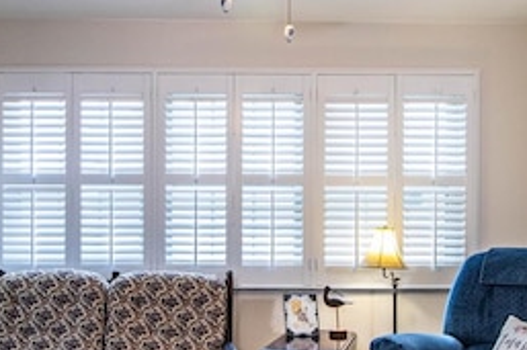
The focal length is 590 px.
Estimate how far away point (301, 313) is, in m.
3.28
